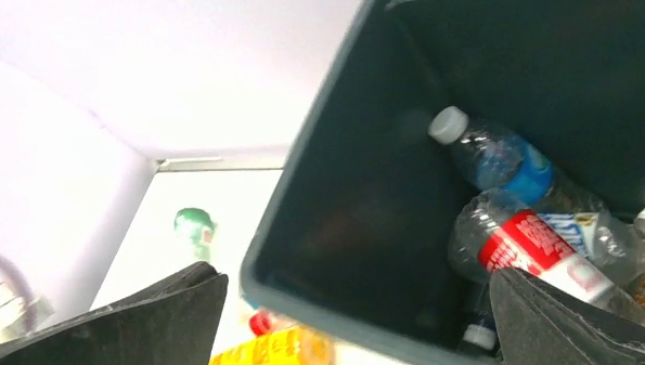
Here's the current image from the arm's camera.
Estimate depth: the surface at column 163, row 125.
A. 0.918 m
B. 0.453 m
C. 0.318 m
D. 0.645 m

A

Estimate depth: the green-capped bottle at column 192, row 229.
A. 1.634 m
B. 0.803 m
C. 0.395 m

B

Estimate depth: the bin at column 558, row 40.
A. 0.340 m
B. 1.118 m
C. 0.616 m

A

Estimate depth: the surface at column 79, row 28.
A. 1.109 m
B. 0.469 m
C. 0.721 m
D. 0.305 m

C

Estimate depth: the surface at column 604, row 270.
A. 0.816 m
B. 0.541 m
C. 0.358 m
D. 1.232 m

C

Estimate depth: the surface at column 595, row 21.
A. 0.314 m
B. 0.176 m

A

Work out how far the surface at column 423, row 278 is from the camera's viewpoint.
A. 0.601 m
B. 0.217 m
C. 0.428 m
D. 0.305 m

C

